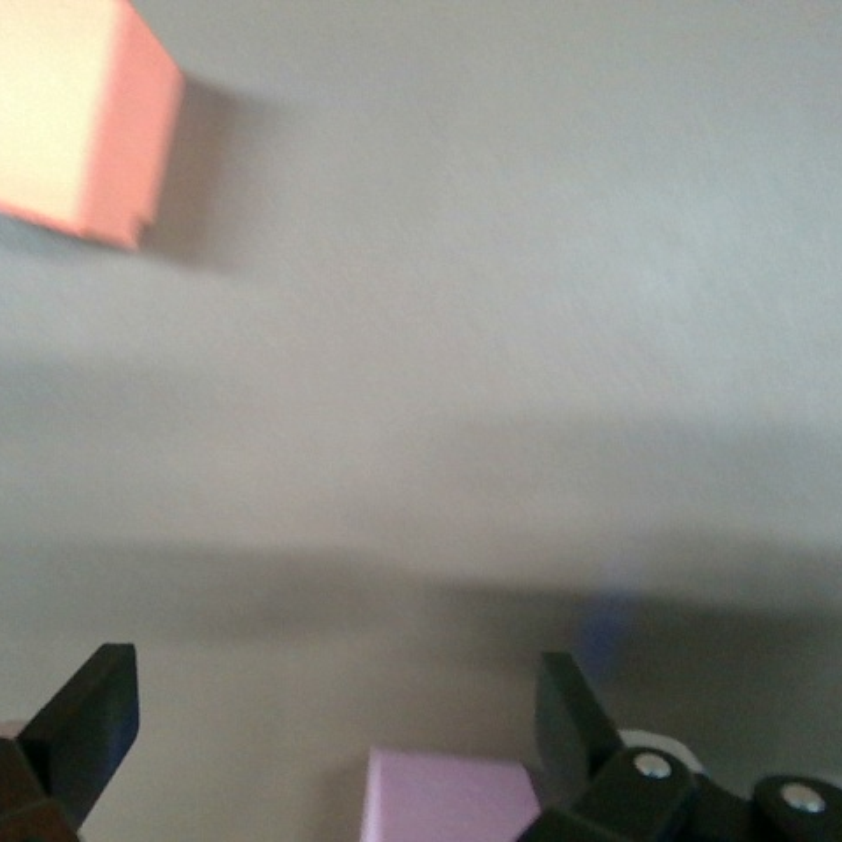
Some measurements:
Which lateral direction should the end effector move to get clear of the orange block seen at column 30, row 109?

right

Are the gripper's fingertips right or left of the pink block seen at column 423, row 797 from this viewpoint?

left

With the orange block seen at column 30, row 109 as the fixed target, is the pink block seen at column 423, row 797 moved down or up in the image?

up

